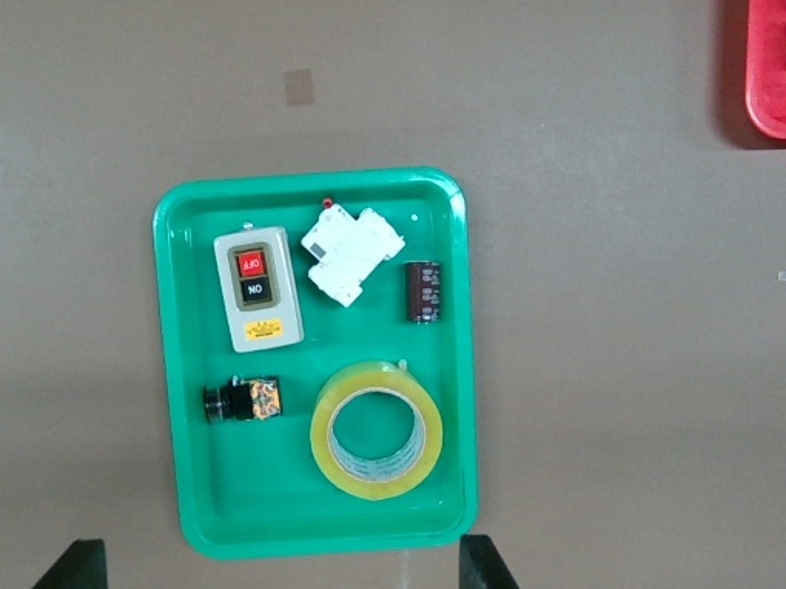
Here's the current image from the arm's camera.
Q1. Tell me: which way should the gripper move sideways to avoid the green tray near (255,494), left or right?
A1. Right.

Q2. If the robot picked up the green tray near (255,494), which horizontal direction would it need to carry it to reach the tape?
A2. Right.

